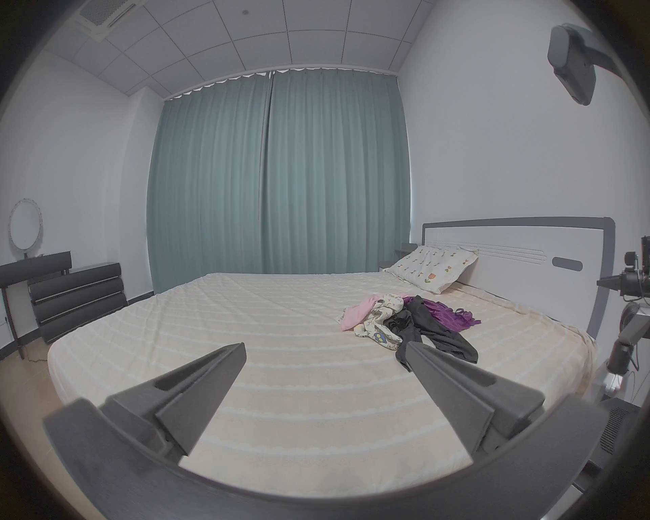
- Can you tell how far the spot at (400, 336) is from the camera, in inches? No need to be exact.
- 20 inches
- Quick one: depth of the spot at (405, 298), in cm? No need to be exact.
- 67 centimeters
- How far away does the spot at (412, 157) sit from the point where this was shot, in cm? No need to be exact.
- 163 centimeters
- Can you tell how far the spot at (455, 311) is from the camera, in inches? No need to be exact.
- 26 inches
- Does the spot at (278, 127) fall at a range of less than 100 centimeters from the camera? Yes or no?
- no
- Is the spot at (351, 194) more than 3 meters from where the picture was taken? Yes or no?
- no
